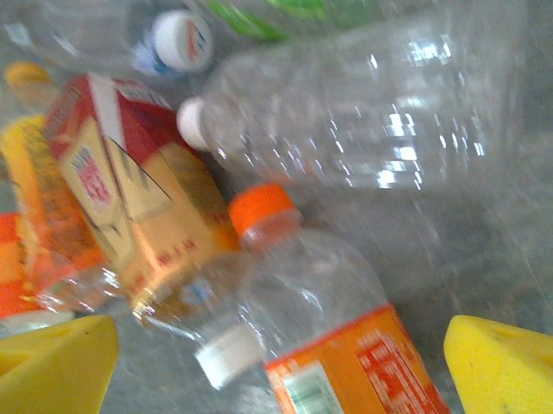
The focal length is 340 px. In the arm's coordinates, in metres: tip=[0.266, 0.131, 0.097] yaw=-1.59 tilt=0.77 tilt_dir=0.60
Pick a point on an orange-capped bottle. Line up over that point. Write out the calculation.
Orange-capped bottle: pixel (303, 294)
Spot straight below the gripper: (323, 314)
Error right in the picture ~ -0.009 m
Error up in the picture ~ 0.007 m
Picture right, in the arm's axes = (cos(yaw), sin(yaw)) = (cos(-1.59), sin(-1.59)) = (-0.019, -1.000)
Picture up, in the arm's axes = (-sin(yaw), cos(yaw)) = (1.000, -0.019)
Move = error right * picture right + error up * picture up = -0.009 * (-0.019, -1.000) + 0.007 * (1.000, -0.019) = (0.007, 0.009) m
Target = tip + move = (0.266, 0.131) + (0.007, 0.009) = (0.273, 0.140) m
Distance to move = sqrt(0.007**2 + 0.009**2) = 0.011 m
Already lined up (within 0.02 m)? 0.011 < 0.02, so yes
